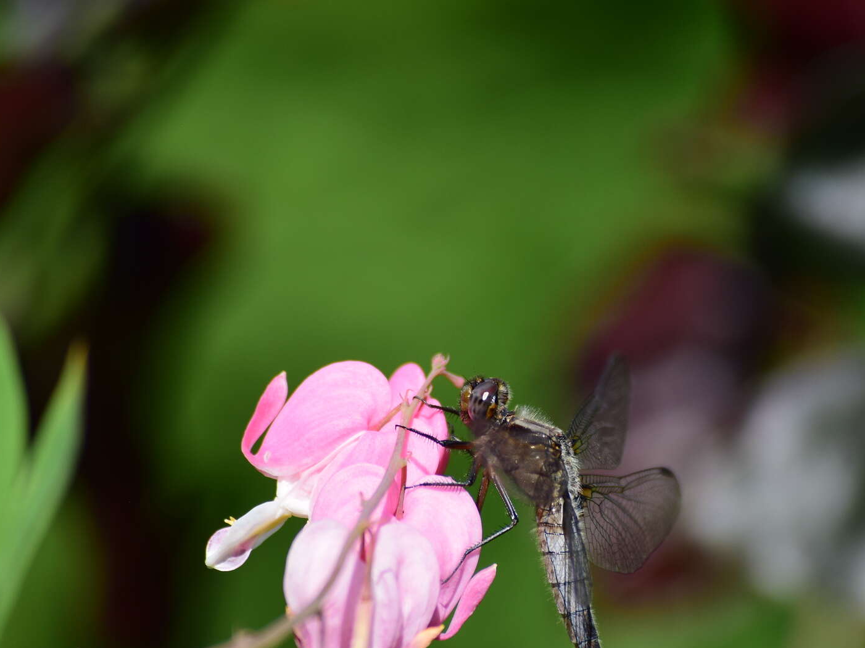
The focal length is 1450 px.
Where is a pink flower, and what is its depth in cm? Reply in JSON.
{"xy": [322, 442], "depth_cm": 15.5}
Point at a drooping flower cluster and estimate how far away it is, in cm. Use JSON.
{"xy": [332, 497], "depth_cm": 15.0}
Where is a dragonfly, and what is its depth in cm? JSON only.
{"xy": [567, 497], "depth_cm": 17.4}
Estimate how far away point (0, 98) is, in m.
0.23
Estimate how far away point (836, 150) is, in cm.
24.8
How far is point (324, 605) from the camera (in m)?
0.14
